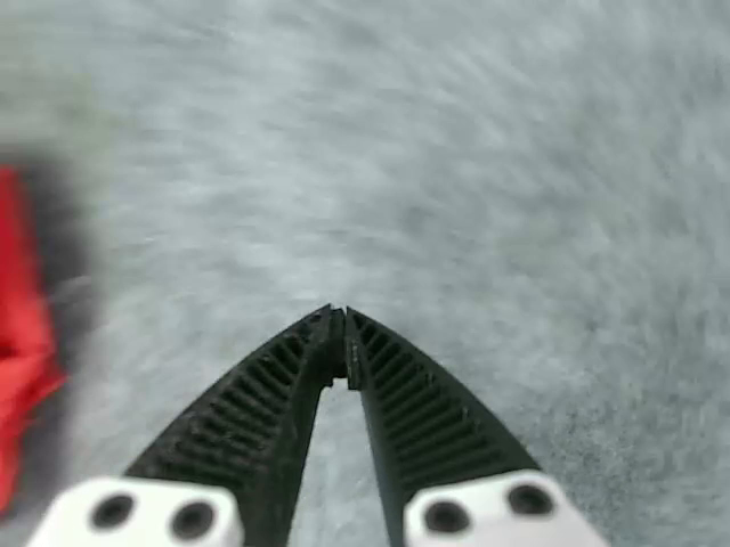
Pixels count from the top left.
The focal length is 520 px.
I need to know if the red shirt at (19, 331) is closer than 0.08 m to the camera. True or false? false
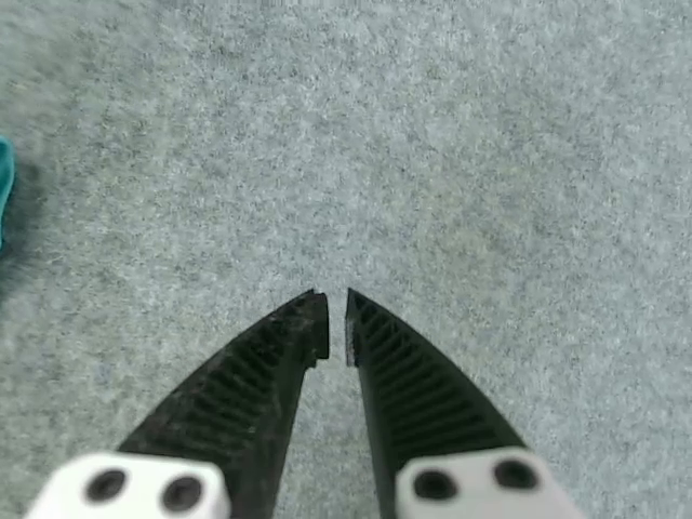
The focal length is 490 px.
I need to know if the spot at (202, 467) is closer than 0.06 m to the camera. True or false? false
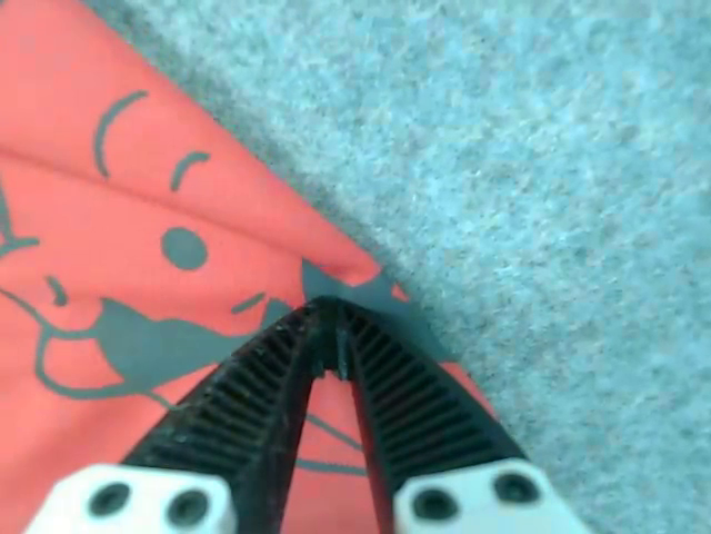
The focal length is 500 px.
I need to know if the printed red shirt at (122, 223) is closer than 0.19 m to the camera. True or false? true
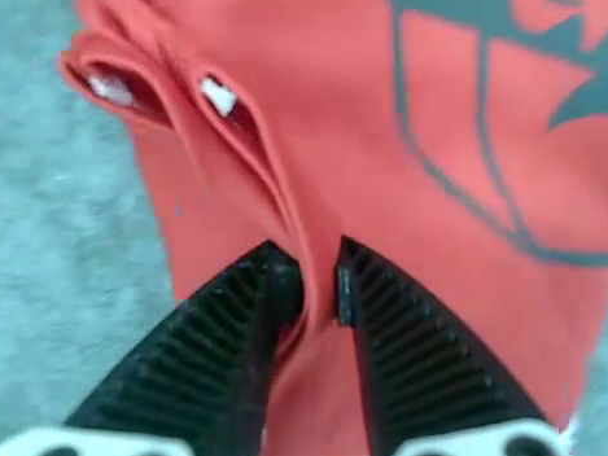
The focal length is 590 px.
I need to know if the spot at (585, 272) is closer than 0.095 m to the camera. True or false? false
